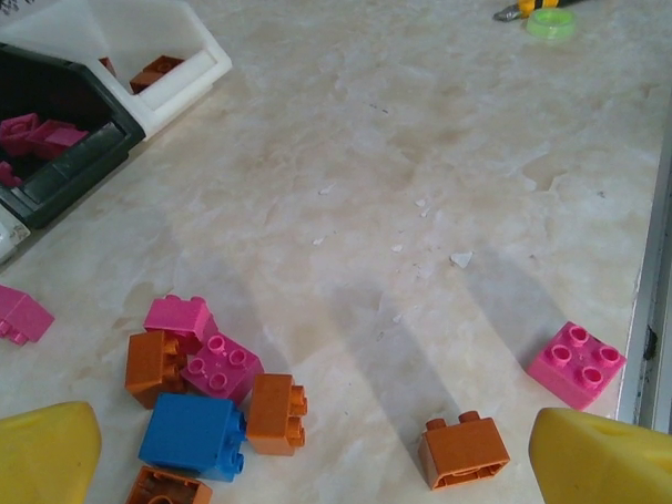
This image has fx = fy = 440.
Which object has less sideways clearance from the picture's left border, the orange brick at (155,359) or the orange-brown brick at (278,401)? the orange brick
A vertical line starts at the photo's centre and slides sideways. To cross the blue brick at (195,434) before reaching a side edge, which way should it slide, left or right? left
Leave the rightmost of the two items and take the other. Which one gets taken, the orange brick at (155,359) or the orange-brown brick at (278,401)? the orange brick
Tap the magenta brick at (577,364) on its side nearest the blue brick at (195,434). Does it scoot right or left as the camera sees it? right
